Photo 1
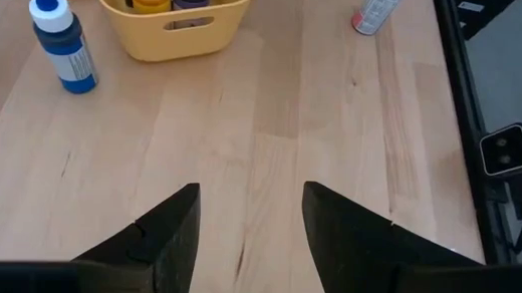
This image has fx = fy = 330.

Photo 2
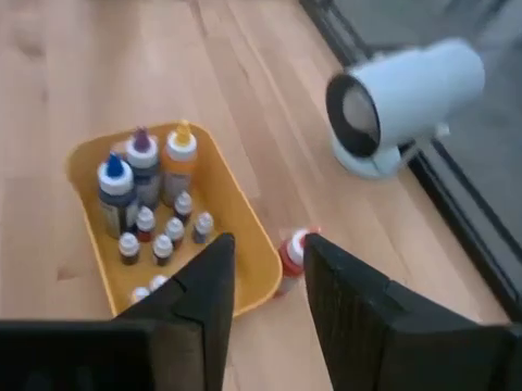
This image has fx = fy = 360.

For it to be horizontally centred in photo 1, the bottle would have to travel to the right.
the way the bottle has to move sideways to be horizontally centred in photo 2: right.
